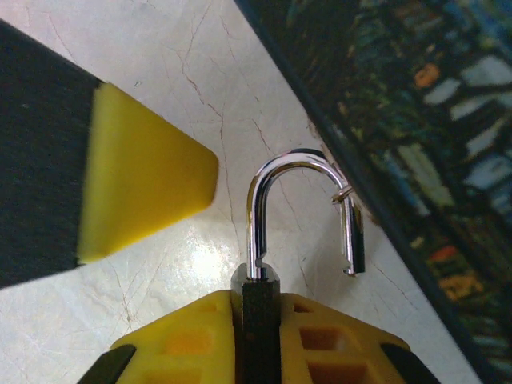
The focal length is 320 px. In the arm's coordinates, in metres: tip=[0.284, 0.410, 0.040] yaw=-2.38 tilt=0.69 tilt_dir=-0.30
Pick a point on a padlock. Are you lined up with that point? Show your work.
Padlock: pixel (258, 319)
Where the gripper would land if lowered straight down: (284, 295)
Error right in the picture ≈ 0.008 m (as if seen from straight overhead; perspective puts the point's pixel left of the landing spot)
Error up in the picture ≈ 0.003 m
Picture right, in the arm's axes = (cos(yaw), sin(yaw)) = (cos(-2.38), sin(-2.38)) = (-0.724, -0.690)
Picture up, in the arm's axes = (-sin(yaw), cos(yaw)) = (0.690, -0.724)
Move = error right × picture right + error up × picture up = 0.008 × (-0.724, -0.690) + 0.003 × (0.690, -0.724) = (-0.004, -0.008) m
Target = tip + move = (0.284, 0.410) + (-0.004, -0.008) = (0.280, 0.402) m
Distance to move = √((-0.004)² + (-0.008)²) = 0.009 m
Lined up (within 0.02 m)? 0.009 < 0.02, so yes
